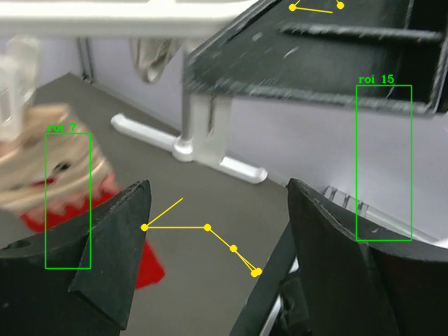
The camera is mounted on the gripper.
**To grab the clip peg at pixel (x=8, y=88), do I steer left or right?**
The clip peg at pixel (x=8, y=88) is positioned to the gripper's left.

